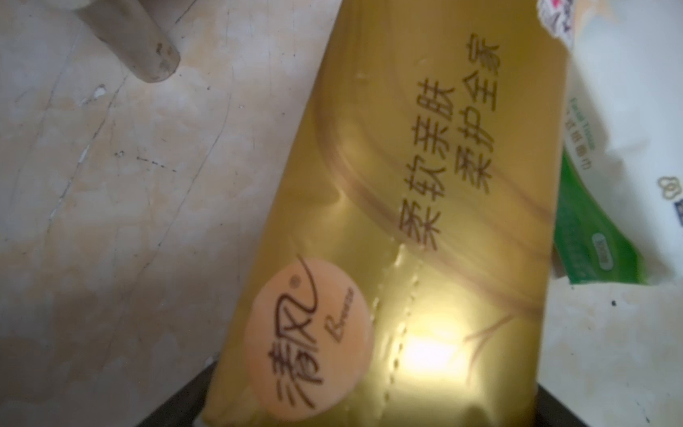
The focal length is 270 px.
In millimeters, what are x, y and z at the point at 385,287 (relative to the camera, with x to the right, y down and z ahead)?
(10, 15, 60)

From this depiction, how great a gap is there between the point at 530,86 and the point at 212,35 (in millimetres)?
166

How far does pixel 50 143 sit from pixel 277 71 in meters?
0.118

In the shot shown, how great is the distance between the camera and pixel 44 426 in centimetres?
12.2

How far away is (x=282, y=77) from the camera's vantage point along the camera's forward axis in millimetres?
158

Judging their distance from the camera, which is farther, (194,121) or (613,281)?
(194,121)

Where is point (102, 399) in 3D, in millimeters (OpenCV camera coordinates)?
(-104, 76, 124)

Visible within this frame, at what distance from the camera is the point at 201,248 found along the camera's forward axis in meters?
0.138

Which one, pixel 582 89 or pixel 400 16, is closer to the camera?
pixel 400 16

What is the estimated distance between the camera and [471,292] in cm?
6.1

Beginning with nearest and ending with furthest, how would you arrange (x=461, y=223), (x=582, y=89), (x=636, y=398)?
(x=461, y=223) < (x=582, y=89) < (x=636, y=398)

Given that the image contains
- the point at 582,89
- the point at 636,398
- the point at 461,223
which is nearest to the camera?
the point at 461,223

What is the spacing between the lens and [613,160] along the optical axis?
0.325 ft

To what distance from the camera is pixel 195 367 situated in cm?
12.7

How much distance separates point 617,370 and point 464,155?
0.519ft

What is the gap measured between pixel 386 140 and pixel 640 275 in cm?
11.8

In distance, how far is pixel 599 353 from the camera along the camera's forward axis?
0.131 metres

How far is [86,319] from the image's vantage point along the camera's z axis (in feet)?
0.429

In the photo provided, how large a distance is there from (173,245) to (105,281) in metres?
0.033

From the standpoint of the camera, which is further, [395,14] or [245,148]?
[245,148]

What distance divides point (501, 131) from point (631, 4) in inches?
3.98

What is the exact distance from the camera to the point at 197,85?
156mm

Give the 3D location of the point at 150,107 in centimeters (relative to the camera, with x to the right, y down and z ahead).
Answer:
(-10.0, -5.2, 15.3)
